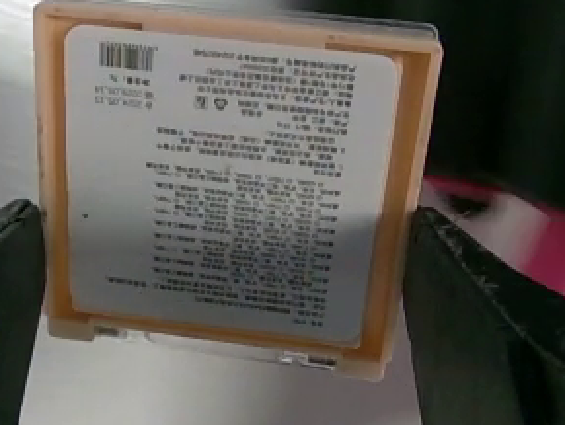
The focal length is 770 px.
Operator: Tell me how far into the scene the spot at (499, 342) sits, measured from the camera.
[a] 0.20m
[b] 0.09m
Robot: b
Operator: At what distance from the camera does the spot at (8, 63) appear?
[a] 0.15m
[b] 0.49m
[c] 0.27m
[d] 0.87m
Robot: c
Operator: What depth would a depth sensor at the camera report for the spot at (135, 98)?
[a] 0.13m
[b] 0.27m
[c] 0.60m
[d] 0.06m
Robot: a
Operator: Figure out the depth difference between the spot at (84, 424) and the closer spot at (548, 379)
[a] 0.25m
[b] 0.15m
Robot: a
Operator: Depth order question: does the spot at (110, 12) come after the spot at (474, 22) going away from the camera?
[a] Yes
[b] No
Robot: b
